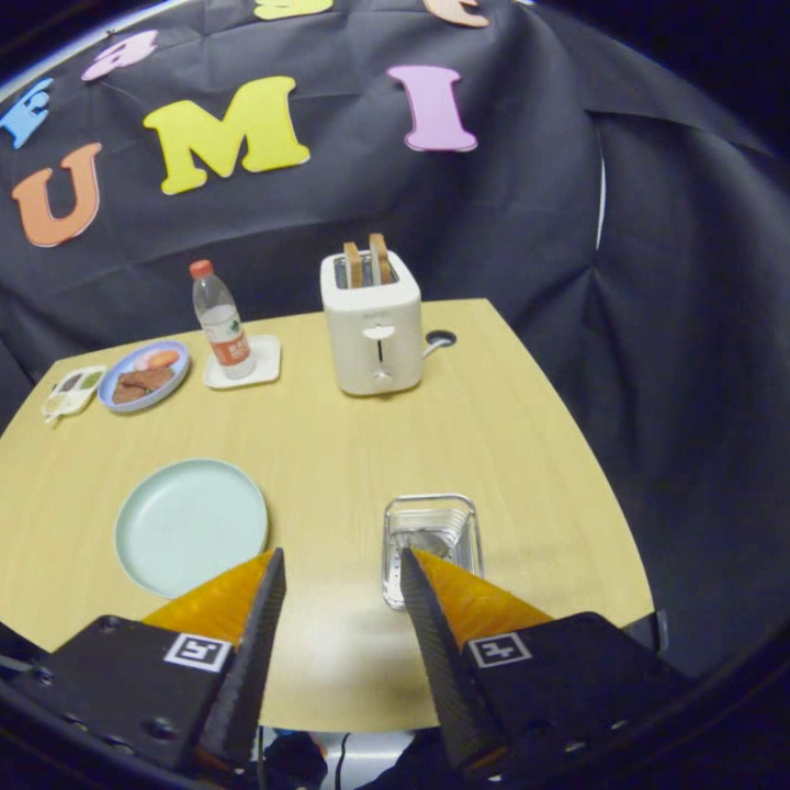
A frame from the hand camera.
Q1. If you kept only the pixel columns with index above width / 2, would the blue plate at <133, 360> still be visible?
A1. no

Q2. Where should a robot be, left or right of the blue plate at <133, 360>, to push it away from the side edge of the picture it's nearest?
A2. left

